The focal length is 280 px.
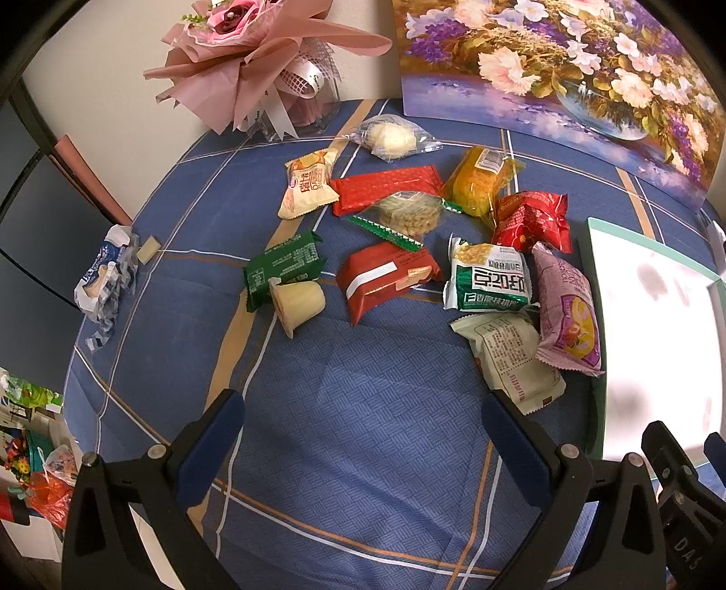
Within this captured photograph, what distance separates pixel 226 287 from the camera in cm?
26.4

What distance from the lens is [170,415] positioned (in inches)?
8.42

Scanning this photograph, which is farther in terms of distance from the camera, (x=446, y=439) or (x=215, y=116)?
(x=215, y=116)

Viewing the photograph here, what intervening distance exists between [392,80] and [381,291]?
416 millimetres

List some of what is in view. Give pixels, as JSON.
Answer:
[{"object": "tray", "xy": [603, 317]}]

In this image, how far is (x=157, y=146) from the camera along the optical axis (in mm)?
545

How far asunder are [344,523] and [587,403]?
8.10 inches

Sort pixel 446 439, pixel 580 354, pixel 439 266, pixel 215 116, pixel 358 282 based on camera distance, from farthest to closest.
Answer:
pixel 215 116
pixel 439 266
pixel 358 282
pixel 446 439
pixel 580 354

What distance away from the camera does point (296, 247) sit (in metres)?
0.234

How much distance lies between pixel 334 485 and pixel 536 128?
0.488m

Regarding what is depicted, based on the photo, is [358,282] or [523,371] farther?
[358,282]

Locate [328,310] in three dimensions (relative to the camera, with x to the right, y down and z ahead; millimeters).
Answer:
(-28, -1, 231)

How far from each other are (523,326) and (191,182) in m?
0.533

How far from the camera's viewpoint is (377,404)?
19.2 centimetres

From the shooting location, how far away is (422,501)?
156mm

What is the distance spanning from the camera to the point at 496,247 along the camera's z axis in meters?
0.200

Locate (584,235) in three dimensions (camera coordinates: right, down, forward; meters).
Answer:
(0.211, -0.072, 0.195)

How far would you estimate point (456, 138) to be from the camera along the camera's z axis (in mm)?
308
